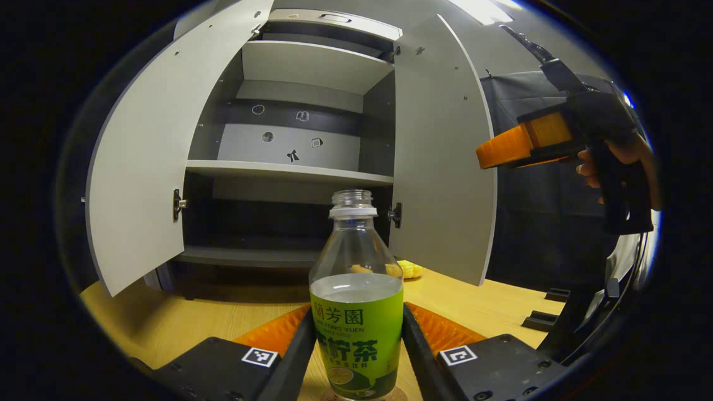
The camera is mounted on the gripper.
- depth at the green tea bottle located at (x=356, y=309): 88 mm
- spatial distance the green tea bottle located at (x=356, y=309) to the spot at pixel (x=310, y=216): 595 mm
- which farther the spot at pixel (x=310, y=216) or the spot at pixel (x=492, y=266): The spot at pixel (x=492, y=266)
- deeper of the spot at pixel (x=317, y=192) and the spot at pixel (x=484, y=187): The spot at pixel (x=317, y=192)
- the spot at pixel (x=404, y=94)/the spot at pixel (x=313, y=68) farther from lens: The spot at pixel (x=313, y=68)
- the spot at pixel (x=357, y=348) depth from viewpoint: 84 mm
